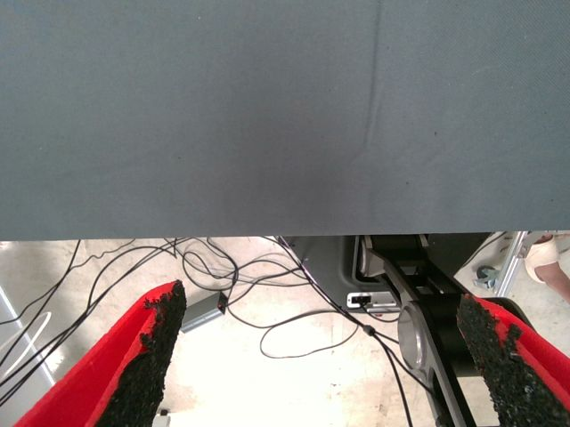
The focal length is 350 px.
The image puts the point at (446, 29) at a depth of 8 inches.
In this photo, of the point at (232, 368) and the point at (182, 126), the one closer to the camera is the point at (182, 126).
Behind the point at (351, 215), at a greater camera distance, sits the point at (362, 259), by 27 inches.
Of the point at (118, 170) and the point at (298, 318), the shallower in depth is the point at (118, 170).
